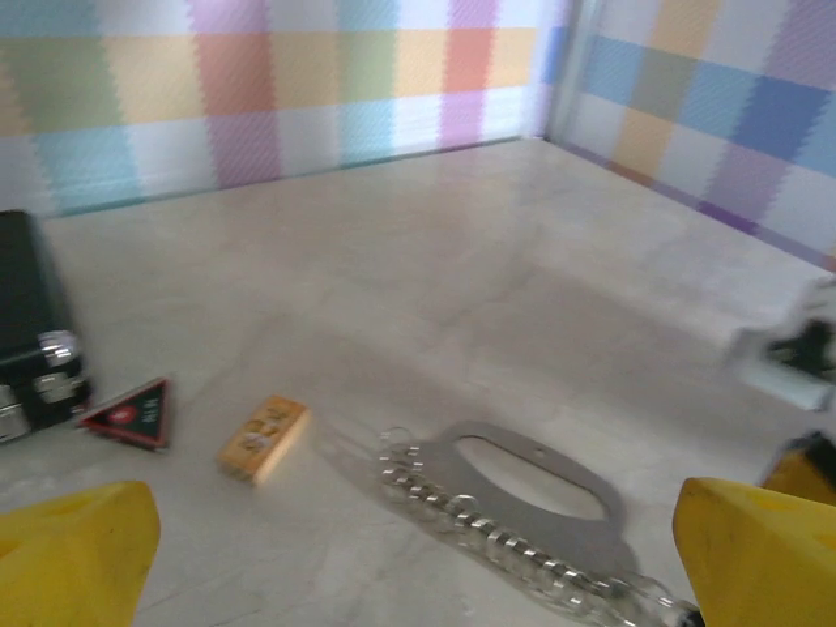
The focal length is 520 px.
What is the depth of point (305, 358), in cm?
39.8
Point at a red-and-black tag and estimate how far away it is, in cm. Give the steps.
Position in the image: (135, 418)
Edge pixels: (91, 411), (167, 414)
Apparent size = √((167 − 91)² + (414 − 411)²) = 76 px
Actual size ≈ 4.9 cm
Depth = focal length × actual size ÷ apparent size = 520 × 4.9 ÷ 76 = 33.5 cm
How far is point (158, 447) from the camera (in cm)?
31.9
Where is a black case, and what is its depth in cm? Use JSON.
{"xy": [45, 385], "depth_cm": 30.3}
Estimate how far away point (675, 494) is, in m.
0.326
